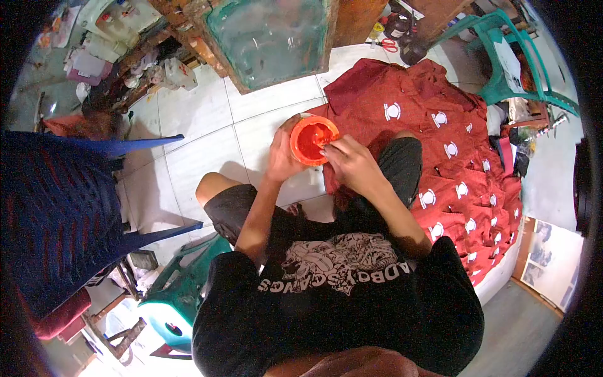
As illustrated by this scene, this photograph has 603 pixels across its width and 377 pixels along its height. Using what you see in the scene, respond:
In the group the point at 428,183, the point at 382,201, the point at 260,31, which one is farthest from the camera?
the point at 428,183

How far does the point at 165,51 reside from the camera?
1.757ft

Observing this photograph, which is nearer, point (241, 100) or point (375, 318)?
point (375, 318)

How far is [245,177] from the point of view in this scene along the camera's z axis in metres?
0.793

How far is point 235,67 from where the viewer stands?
0.548m

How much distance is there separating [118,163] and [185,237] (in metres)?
0.630

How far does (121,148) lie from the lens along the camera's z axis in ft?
2.502

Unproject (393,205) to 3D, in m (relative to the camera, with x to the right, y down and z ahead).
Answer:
(0.196, 0.037, 0.345)

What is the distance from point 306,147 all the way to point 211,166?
51.1 centimetres

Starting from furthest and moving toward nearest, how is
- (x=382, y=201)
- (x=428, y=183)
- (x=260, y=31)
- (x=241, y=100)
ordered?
(x=241, y=100) → (x=428, y=183) → (x=260, y=31) → (x=382, y=201)

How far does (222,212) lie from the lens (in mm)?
488

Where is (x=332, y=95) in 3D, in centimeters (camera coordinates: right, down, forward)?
(15.8, -38.2, 72.9)

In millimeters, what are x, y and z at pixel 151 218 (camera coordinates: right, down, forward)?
(-759, 165, 810)

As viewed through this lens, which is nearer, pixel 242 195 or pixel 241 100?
pixel 242 195

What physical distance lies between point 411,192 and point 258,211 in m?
0.429

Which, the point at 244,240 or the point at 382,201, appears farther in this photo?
the point at 244,240

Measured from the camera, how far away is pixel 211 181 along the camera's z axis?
19.43 inches

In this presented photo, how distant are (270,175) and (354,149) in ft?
0.682

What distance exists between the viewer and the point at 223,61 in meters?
0.497

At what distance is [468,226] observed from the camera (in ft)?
2.063

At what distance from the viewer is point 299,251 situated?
370 mm

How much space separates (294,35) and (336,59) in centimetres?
32.7

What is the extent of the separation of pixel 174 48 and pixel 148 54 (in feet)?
0.468
